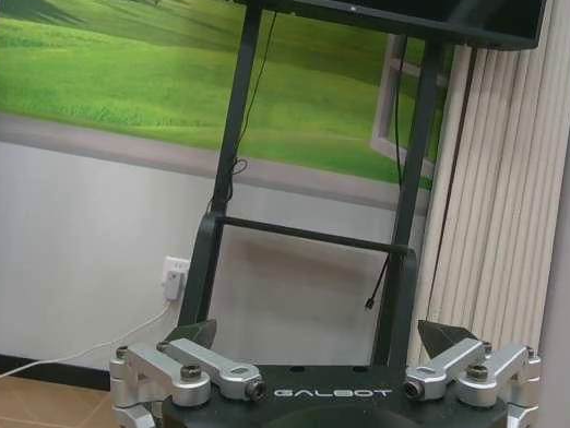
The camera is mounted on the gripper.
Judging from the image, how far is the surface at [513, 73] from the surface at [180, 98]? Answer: ~0.97 m
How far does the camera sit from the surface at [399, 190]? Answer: ~1.33 m
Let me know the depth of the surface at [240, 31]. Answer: ~1.32 m
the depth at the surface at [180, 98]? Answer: ~1.31 m
